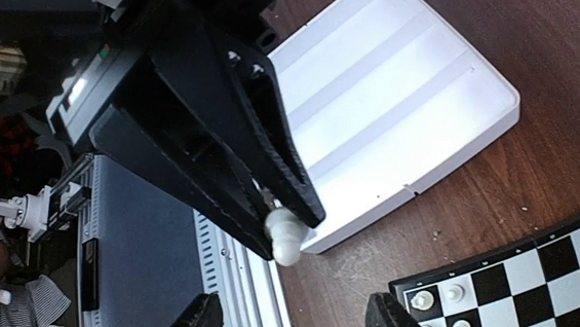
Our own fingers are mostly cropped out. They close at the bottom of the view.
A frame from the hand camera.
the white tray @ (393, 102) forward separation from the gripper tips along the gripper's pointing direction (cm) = 30.2
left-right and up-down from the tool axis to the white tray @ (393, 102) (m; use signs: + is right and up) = (+0.117, -0.043)
